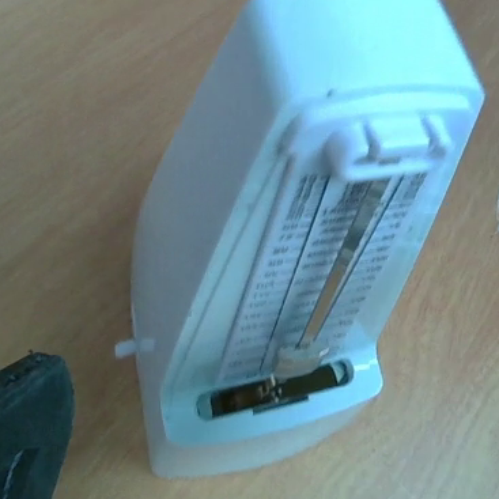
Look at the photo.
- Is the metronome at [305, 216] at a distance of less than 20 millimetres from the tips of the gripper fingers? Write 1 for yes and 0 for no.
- 0
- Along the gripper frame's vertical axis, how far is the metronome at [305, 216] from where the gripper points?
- 24 millimetres up
